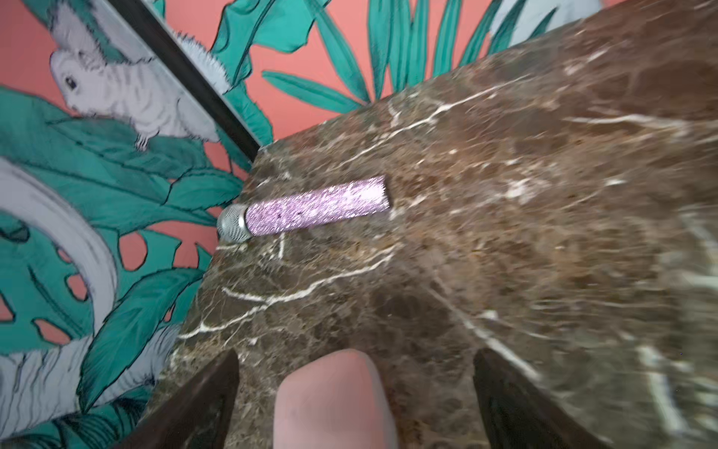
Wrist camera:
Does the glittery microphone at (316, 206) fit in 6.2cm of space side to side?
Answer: yes
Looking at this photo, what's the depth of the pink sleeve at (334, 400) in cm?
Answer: The distance from the camera to the pink sleeve at (334, 400) is 15.5cm.
